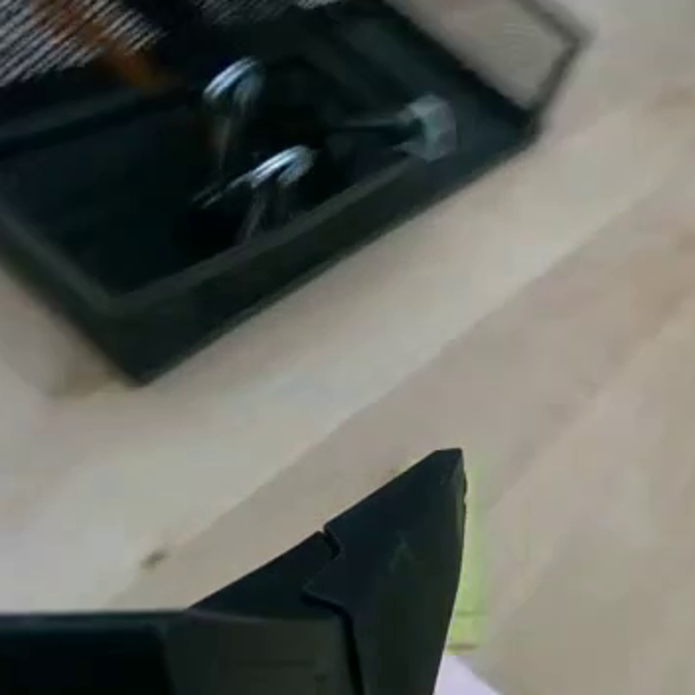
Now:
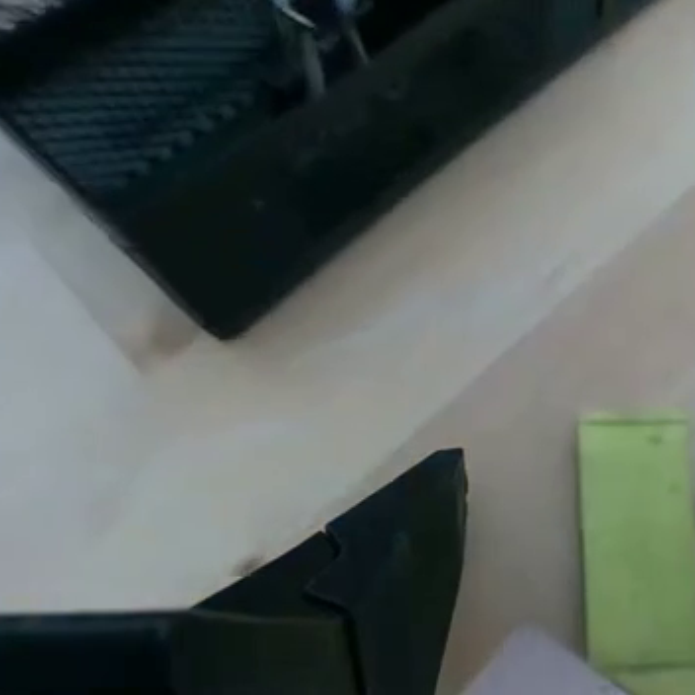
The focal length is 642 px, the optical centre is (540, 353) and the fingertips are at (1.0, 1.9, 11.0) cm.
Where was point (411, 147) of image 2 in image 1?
[287, 273]
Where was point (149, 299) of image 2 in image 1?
[63, 356]
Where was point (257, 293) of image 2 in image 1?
[162, 358]
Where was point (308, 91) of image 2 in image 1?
[240, 232]
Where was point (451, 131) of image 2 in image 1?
[312, 264]
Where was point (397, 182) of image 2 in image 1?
[271, 294]
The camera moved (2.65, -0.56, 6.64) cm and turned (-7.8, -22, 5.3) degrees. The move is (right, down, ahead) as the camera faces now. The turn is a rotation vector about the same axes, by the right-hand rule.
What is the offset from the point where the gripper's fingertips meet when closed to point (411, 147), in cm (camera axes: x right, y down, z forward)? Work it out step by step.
In image 1: (287, 273)
Lens distortion: small
With the camera's turn undone = (287, 273) rotated by (7.8, 22, -5.3) degrees = (533, 202)
Shift in x = 533 - 411 = 122 px
Pixels from centre = 533 - 540 = -7 px
Depth = (focal length * move right - pixels from centre * move ahead) / shift = (642 * 2.65 - (-7) * 6.64) / 122 = (1701.3 - (-46.48)) / 122 = 1747.78 / 122 = 14.3 cm
Right of the camera = (x - centre x) * depth / focal length = (411 - 540) * 14.3 / 642 = -2.9 cm
Down from the camera = (y - centre y) * depth / focal length = (147 - 353) * 14.3 / 642 = -4.6 cm
From the fingertips = (right, down, depth) - fingertips = (-2.9, -4.6, 14.3) - (1.0, 1.9, 11.0) = (-3.9, -6.5, 3.3) cm
Between the fingers? no
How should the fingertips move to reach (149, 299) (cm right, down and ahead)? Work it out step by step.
In image 1: (63, 356)
Lens distortion: small
With the camera's turn undone = (63, 356) rotated by (7.8, 22, -5.3) degrees = (370, 301)
Shift in x = 370 - 149 = 221 px
Pixels from centre = 370 - 540 = -170 px
Depth = (focal length * move right - pixels from centre * move ahead) / shift = (642 * 2.65 - (-170) * 6.64) / 221 = (1701.3 - (-1128.8)) / 221 = 2830.1 / 221 = 12.8 cm
Right of the camera = (x - centre x) * depth / focal length = (149 - 540) * 12.8 / 642 = -7.8 cm
Down from the camera = (y - centre y) * depth / focal length = (299 - 353) * 12.8 / 642 = -1.1 cm
From the fingertips = (right, down, depth) - fingertips = (-7.8, -1.1, 12.8) - (1.0, 1.9, 11.0) = (-8.8, -3.0, 1.8) cm
Between the fingers? no
